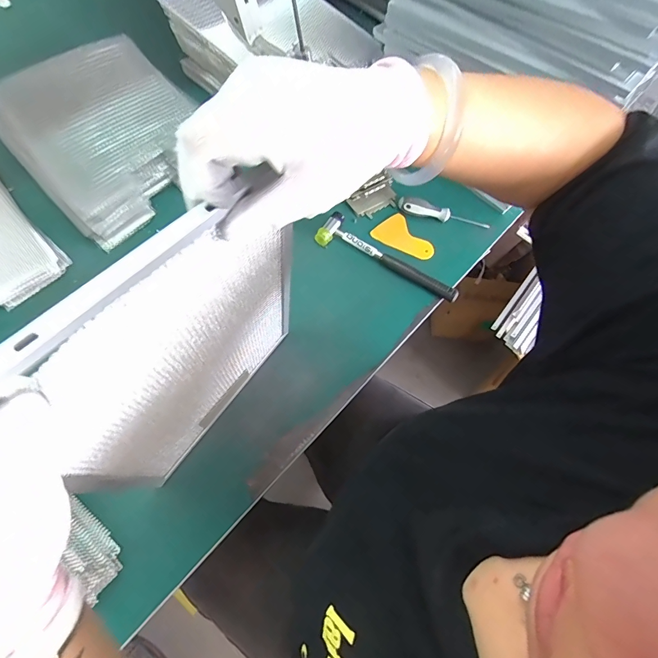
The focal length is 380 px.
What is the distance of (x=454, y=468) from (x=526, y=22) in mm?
531

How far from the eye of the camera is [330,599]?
0.271 metres

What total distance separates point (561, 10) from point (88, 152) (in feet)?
2.172

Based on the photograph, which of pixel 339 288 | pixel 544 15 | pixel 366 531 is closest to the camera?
pixel 366 531

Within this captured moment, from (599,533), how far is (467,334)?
1310 millimetres

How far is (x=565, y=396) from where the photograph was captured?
0.258 meters

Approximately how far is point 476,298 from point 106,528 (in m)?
1.103

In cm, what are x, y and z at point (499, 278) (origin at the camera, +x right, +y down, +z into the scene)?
(54.9, -16.4, 123.2)

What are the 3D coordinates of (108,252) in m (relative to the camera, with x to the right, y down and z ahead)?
(-0.349, -0.122, 0.605)

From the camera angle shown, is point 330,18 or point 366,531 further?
point 330,18

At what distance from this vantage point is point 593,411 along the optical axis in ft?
0.770

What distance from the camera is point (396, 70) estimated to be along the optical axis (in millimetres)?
222

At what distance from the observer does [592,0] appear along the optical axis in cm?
41.4

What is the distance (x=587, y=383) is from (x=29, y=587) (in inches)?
13.43

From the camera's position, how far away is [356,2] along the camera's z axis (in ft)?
2.981

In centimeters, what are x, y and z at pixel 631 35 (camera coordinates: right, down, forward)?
(32.9, -31.9, 41.5)

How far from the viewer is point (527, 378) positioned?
302 mm

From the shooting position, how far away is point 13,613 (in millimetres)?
194

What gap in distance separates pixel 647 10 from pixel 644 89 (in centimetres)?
93.1

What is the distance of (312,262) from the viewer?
0.635 m

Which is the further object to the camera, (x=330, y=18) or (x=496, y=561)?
(x=330, y=18)

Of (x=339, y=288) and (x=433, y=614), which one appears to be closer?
(x=433, y=614)

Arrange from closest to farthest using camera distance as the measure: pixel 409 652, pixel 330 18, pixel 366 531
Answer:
pixel 409 652 → pixel 366 531 → pixel 330 18
